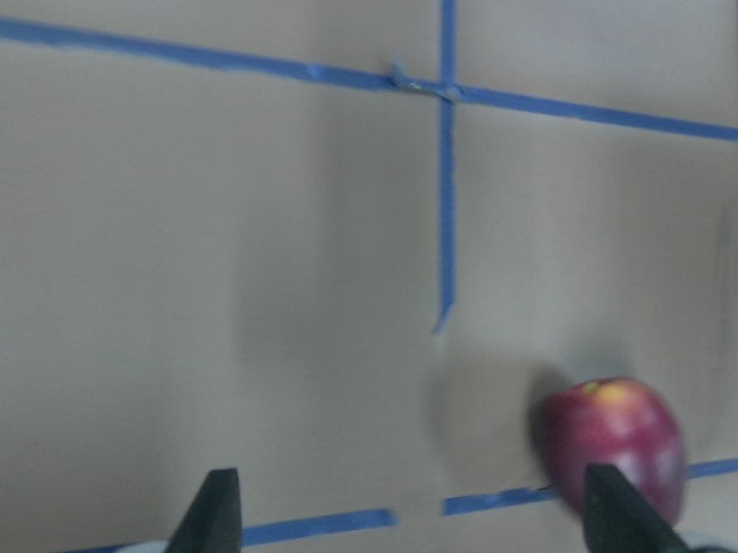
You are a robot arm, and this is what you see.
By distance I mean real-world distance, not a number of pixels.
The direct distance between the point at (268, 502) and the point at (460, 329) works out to 14.0 cm.
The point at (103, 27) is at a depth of 26.5 cm.
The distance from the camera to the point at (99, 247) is 26.3 cm.
